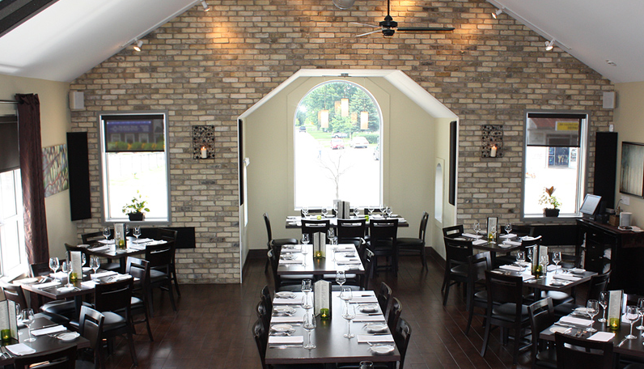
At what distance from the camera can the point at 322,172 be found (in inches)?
440

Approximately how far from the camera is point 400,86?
411 inches

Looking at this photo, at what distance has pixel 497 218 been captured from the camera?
337 inches

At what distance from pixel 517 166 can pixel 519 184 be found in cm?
32

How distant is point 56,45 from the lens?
671cm

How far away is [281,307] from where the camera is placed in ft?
17.3

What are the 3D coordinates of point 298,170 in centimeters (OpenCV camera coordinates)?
(-49, -29, 1112)

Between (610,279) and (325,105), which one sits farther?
(325,105)

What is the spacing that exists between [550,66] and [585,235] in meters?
2.84

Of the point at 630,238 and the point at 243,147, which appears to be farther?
the point at 243,147

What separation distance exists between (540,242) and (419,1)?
4.17 meters

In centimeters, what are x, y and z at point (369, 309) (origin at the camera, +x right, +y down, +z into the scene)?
(45, 119, 517)

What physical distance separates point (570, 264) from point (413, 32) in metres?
4.63

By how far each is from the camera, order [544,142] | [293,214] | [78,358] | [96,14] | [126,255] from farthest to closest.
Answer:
[293,214] > [544,142] > [126,255] > [96,14] > [78,358]

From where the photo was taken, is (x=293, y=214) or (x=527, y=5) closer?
(x=527, y=5)

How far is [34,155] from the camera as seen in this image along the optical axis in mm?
6907

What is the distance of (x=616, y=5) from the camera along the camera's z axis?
21.3 feet

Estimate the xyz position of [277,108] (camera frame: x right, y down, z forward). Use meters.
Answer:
(-0.89, -1.51, 10.72)

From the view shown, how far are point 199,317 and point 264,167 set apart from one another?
4012 millimetres

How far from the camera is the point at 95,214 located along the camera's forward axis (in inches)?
352

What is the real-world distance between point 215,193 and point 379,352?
5.29 m

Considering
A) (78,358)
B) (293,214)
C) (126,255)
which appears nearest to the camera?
(78,358)

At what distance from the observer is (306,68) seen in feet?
28.4
